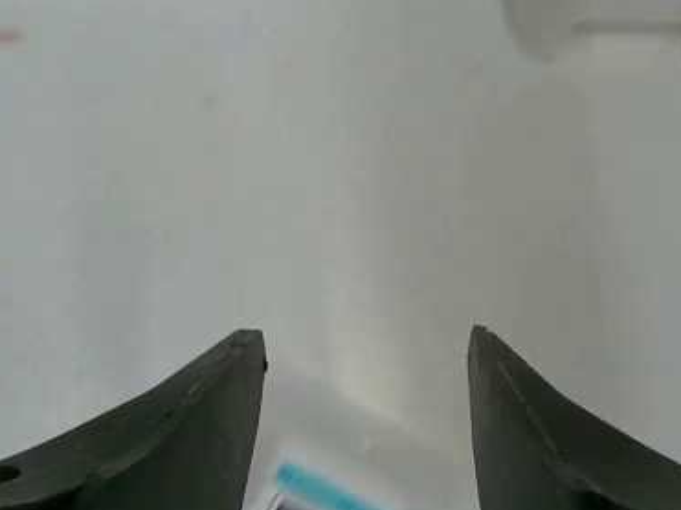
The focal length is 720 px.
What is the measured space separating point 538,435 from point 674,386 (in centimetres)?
29.7

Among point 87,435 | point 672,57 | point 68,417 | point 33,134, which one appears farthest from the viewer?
point 672,57

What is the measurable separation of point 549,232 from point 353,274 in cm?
10.3

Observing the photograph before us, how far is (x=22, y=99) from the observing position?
14.23 inches

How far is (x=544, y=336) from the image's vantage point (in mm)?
348

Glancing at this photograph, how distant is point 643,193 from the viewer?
36.6cm

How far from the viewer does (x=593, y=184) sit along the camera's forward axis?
366mm

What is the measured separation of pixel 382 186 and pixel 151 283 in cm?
12.1

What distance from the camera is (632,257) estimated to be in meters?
0.359

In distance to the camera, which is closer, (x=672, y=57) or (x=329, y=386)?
(x=329, y=386)

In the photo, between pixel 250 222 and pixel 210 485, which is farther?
pixel 250 222

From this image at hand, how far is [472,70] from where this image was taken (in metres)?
0.376

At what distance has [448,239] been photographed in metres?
0.357

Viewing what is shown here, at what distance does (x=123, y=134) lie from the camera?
36.0cm

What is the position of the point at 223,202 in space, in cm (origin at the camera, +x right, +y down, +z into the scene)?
(-5.6, -2.5, 35.5)

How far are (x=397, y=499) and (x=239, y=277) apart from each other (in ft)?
0.413

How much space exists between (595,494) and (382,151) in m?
0.307

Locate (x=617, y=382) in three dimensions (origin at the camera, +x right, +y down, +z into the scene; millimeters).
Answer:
(137, 63, 345)

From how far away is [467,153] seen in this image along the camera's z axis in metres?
0.366

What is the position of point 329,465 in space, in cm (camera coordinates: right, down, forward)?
(-0.4, 8.9, 30.4)

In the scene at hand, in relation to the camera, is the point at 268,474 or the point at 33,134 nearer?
the point at 268,474

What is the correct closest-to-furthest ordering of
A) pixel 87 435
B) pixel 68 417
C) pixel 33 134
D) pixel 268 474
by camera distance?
pixel 87 435, pixel 268 474, pixel 68 417, pixel 33 134
